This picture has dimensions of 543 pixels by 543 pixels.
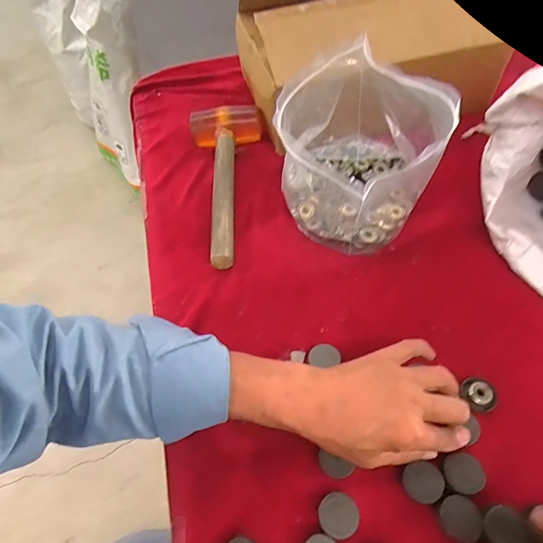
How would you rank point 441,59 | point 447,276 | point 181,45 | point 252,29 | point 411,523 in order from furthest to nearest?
point 181,45 > point 252,29 > point 441,59 > point 447,276 > point 411,523

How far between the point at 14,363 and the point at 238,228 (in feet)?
1.001

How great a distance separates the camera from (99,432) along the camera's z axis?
1.023ft

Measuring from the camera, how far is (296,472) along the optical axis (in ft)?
1.128

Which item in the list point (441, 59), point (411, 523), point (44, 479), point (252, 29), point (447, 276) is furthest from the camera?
point (44, 479)

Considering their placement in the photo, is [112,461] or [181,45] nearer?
[112,461]

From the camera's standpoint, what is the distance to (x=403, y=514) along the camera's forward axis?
323mm

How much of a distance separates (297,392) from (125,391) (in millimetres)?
137

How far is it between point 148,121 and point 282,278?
403 millimetres

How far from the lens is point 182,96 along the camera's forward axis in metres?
0.712

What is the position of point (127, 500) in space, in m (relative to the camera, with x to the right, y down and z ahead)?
(-0.371, 0.590, 0.981)

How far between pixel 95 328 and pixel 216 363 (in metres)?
0.105

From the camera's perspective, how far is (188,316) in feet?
1.451

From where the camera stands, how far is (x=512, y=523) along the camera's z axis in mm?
303

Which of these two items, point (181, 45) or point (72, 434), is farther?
point (181, 45)

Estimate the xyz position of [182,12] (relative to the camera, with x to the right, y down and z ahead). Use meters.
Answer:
(-0.257, -0.747, 1.099)

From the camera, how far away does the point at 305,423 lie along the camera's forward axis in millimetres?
305

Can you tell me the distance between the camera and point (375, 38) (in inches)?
19.86

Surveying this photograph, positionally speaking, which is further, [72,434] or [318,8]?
[318,8]

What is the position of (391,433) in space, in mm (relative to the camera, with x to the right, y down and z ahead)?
(91, 123, 290)

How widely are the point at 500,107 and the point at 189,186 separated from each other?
0.408m

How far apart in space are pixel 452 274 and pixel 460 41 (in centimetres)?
33.8

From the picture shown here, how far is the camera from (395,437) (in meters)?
0.289
